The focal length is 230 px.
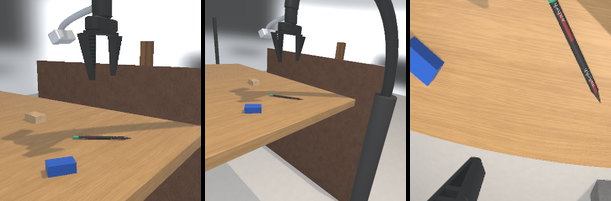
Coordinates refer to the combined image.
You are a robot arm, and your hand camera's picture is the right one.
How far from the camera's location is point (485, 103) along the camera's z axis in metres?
0.27

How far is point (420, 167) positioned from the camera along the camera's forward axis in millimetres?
2001

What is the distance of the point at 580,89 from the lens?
232 mm

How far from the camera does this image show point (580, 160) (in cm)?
29.2

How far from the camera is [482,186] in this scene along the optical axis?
1.94 metres

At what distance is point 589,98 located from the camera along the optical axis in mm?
236

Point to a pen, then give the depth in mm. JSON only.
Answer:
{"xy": [572, 40], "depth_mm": 197}

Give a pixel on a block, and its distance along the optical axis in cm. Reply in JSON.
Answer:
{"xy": [420, 61], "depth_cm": 23.5}
